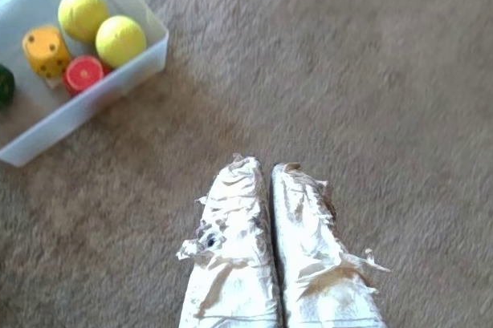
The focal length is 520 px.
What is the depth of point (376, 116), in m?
0.706
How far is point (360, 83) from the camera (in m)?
0.717
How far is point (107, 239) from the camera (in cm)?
66.5
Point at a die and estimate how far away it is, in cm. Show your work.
Pixel: (46, 51)
Edge pixels: (36, 28), (56, 78)
Span in pixels = √((56 − 36)² + (78 − 28)²) = 54 px
Physical span ≈ 6.7 cm
Depth = focal length × physical span / span in pixels = 520 × 6.7 / 54 = 64.5 cm
